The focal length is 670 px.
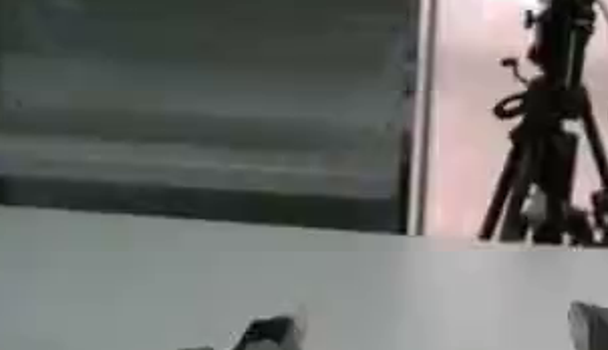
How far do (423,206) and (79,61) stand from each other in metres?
0.782

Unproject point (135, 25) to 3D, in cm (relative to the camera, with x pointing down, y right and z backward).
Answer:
(-30.8, -33.5, -146.1)

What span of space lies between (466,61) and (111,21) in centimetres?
73.6

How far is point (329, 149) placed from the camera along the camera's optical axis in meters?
1.209

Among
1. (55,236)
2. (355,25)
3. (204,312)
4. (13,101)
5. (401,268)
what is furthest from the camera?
(13,101)

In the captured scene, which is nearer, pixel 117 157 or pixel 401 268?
pixel 401 268

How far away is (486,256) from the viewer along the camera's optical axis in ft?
1.777

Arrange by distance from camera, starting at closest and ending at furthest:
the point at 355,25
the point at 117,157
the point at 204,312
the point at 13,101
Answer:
1. the point at 204,312
2. the point at 117,157
3. the point at 355,25
4. the point at 13,101

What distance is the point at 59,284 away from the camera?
496 millimetres

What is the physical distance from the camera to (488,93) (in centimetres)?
137.5

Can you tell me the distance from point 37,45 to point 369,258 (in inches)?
47.15

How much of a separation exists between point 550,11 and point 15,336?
914 mm

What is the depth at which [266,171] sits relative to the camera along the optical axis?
1.083 meters

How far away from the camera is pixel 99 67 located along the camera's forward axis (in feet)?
4.917

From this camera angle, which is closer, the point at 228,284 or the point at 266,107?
the point at 228,284

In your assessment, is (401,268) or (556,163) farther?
(556,163)

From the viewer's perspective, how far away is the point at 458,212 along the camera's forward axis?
144.2 centimetres

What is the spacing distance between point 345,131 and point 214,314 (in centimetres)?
93.9

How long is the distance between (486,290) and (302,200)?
95.9 centimetres

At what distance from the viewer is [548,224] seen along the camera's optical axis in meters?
1.024

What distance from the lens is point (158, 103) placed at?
148.6 cm

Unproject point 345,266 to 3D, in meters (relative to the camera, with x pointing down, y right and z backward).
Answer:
(0.071, 0.034, -0.524)

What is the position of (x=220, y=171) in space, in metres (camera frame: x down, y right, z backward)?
(-0.004, -0.126, -1.100)
